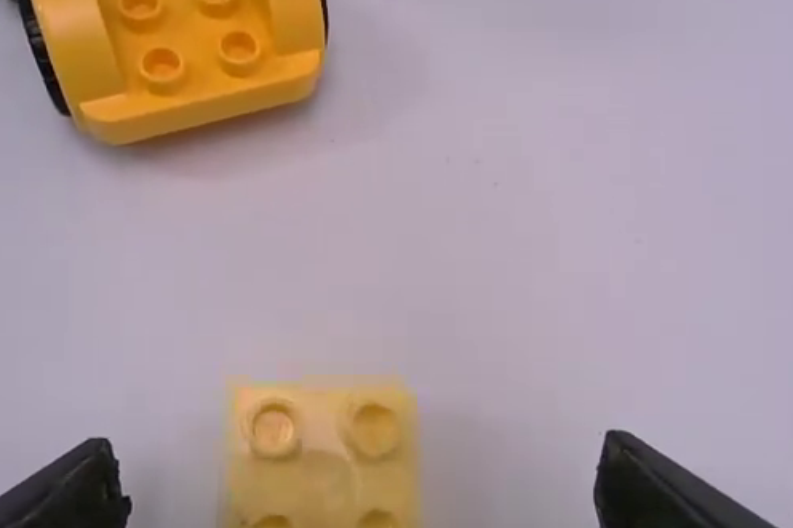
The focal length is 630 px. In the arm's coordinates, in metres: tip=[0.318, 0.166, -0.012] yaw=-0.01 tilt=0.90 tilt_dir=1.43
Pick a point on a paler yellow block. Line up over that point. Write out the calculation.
Paler yellow block: at (318, 520)
Going straight down, the gripper lands at: (354, 474)
Error right in the picture ≈ -0.006 m
Error up in the picture ≈ -0.007 m
Picture right, in the arm's axes = (cos(yaw), sin(yaw)) = (cos(-0.01), sin(-0.01)) = (1.000, -0.010)
Picture up, in the arm's axes = (-sin(yaw), cos(yaw)) = (0.010, 1.000)
Move = error right × picture right + error up × picture up = -0.006 × (1.000, -0.010) + (-0.007) × (0.010, 1.000) = (-0.006, -0.007) m
New position = tip + move = (0.318, 0.166) + (-0.006, -0.007) = (0.312, 0.159) m
Distance to move = √((-0.006)² + (-0.007)²) = 0.009 m
Lined up before the move (within 0.02 m)? 0.009 < 0.02, so yes
